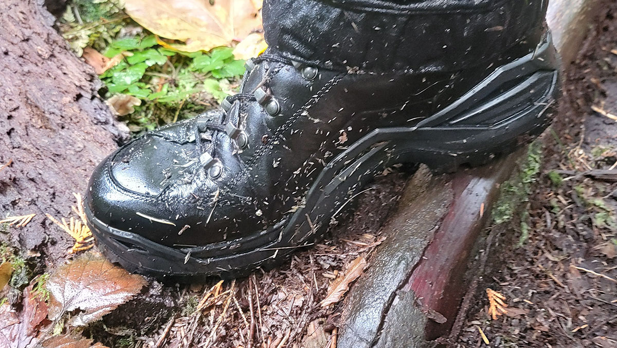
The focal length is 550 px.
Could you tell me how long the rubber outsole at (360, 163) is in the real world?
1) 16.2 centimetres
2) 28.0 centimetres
2
